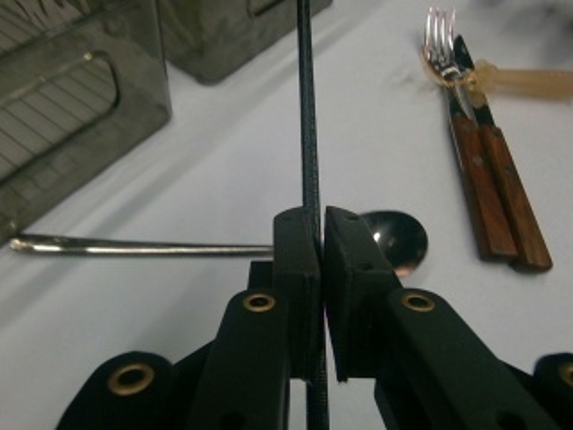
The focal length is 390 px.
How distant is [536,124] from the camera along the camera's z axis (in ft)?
0.866

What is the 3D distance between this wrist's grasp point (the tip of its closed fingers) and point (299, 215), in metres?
0.015

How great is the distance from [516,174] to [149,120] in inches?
8.08

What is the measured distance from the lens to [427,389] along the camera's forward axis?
0.181 ft

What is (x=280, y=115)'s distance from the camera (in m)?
0.237

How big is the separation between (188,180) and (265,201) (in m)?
0.042

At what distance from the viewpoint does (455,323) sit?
0.066 m

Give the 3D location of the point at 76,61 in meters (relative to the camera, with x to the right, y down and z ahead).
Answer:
(-0.082, -0.059, 0.148)

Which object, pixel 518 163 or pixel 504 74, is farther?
pixel 504 74

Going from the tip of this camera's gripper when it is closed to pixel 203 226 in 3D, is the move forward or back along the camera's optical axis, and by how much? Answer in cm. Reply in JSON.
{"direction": "forward", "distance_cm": 7.5}

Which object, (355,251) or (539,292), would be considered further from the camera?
(539,292)

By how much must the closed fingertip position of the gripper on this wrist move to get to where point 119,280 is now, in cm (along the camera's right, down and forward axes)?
(-8.1, 2.1, 5.5)

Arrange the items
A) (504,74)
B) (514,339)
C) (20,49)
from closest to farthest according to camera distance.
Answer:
(20,49), (514,339), (504,74)

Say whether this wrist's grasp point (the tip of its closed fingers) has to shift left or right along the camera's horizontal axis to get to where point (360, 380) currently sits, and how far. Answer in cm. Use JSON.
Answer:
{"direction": "right", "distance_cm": 2.2}

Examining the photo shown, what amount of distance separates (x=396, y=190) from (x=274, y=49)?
5.36 inches

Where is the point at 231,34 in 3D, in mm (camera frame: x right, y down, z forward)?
(-32, -106, 227)

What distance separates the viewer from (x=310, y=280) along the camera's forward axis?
7.8cm

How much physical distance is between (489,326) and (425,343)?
142 millimetres

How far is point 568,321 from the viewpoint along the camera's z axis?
0.185 metres

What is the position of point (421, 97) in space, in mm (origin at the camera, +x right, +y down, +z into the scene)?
(91, -80, 264)

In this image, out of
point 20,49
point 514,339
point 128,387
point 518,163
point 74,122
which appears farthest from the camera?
point 518,163

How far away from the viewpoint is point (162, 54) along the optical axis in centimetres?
18.7

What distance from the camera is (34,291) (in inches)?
6.35

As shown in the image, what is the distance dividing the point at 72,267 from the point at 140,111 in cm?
8.3

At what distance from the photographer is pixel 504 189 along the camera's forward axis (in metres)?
0.213

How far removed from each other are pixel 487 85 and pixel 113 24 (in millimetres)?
232

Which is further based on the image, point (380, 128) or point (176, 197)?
point (380, 128)
